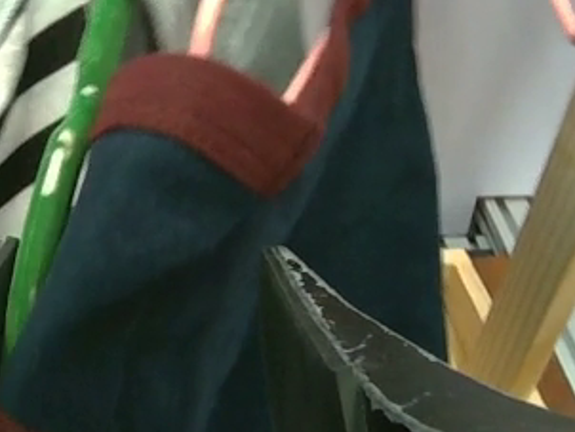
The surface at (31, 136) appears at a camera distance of 32.6 cm.
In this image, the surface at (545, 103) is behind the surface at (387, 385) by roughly 56.7 cm.
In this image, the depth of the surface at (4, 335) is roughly 13.5 cm.
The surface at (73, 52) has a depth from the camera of 31.7 cm.
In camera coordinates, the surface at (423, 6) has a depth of 56.4 cm.
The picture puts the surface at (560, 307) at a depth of 44.6 cm.
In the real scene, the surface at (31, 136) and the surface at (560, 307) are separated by 30.5 cm, point to point.
